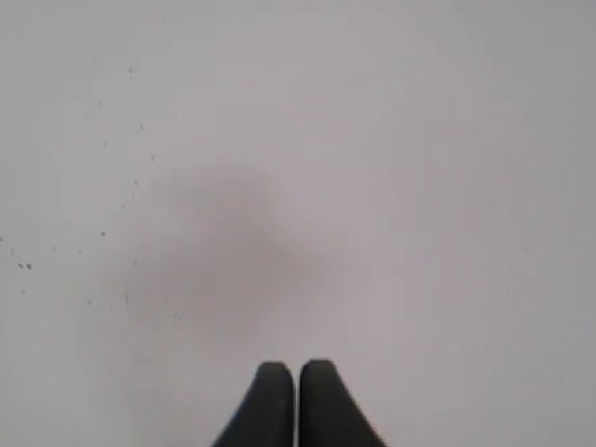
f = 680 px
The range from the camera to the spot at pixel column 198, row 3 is 0.54 metres.
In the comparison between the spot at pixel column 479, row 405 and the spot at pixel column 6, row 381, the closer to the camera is the spot at pixel column 479, row 405.
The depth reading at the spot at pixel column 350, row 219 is 0.54 metres.
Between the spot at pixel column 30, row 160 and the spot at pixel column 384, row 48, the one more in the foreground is the spot at pixel column 384, row 48.
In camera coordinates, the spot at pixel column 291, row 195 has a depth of 0.55 metres.
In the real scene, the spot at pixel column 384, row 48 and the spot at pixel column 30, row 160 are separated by 0.34 metres, point to point.
